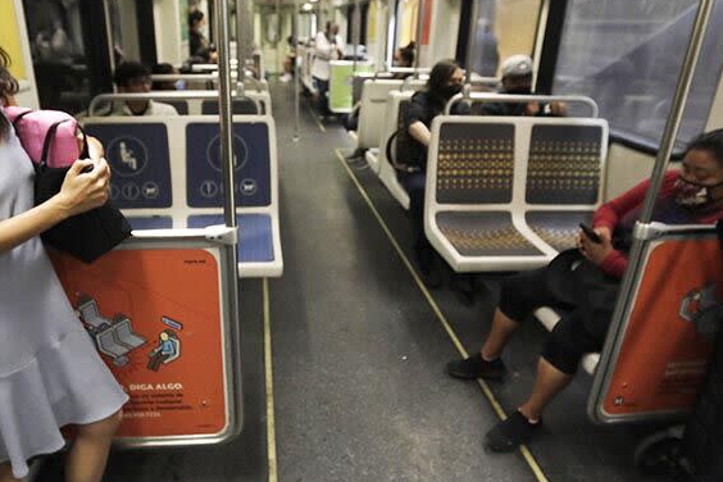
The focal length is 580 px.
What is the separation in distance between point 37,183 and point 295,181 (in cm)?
531

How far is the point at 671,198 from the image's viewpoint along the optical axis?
95.4 inches

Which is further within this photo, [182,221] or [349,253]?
[349,253]

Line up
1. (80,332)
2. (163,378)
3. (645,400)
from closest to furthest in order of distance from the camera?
(80,332) → (163,378) → (645,400)

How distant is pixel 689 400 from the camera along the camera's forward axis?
232 cm

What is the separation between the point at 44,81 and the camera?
4184 mm

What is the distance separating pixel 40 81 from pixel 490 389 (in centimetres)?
377

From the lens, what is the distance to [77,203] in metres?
1.29

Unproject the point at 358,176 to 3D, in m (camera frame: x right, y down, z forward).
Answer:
(-0.06, -0.77, 6.99)

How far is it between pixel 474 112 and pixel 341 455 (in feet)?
9.78

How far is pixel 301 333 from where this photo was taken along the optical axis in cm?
335

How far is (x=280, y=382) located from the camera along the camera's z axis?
2875 mm

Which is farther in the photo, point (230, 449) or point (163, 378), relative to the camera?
point (230, 449)

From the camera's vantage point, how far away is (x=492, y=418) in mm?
2723

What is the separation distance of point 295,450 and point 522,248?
5.33 feet

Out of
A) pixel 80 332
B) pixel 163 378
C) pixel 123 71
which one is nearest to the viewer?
pixel 80 332

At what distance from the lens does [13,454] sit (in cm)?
137

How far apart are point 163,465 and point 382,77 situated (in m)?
5.47

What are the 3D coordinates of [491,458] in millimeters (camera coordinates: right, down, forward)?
(544, 921, 2466)

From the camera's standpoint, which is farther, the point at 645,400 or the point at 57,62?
the point at 57,62

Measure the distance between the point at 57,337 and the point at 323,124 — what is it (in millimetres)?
9402

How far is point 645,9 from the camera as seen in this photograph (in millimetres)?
4375

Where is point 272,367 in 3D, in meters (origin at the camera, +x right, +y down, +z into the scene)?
(-0.48, 0.67, 3.00)
